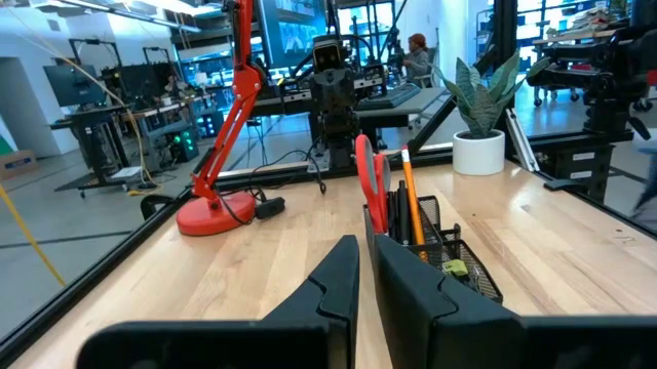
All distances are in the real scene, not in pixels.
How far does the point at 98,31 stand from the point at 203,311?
5478 millimetres

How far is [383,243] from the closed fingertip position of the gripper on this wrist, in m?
0.014

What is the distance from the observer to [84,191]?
3.950m

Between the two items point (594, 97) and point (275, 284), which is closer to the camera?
point (275, 284)

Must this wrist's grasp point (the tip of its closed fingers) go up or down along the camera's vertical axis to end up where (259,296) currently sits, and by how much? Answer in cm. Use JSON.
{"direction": "down", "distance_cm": 10.9}

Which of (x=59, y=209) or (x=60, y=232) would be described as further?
(x=59, y=209)

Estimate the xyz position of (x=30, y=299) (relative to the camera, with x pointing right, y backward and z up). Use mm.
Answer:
(-1787, -1956, -663)

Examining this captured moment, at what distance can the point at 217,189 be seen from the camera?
2.512ft

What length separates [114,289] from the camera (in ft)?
1.473

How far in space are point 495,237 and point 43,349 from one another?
54.6 cm

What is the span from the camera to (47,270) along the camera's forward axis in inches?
89.49

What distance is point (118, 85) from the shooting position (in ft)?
12.206

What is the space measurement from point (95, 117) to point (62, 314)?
3892 millimetres

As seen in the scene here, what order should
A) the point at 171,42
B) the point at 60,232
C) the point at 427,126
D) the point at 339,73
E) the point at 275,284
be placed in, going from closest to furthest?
the point at 275,284 → the point at 339,73 → the point at 427,126 → the point at 60,232 → the point at 171,42

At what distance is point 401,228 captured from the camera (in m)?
0.319

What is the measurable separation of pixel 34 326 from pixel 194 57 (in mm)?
4936

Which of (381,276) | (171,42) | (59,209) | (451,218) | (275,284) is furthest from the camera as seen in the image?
(171,42)

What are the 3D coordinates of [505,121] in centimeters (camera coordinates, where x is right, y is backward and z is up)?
(36.8, -69.7, 14.1)

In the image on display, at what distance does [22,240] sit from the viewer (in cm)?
282.1

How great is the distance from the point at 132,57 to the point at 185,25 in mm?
869

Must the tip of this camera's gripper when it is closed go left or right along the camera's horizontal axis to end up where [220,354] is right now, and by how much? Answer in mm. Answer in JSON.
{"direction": "left", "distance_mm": 22}

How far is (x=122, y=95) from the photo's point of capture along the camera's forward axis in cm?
371.0

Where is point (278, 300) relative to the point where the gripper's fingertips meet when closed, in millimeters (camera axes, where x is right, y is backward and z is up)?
(-70, -270, -110)

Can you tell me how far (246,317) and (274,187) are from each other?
421 millimetres

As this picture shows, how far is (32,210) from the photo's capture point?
3.554 m

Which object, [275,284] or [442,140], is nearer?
[275,284]

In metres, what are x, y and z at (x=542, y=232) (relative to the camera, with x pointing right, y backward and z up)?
(0.278, -0.433, -0.058)
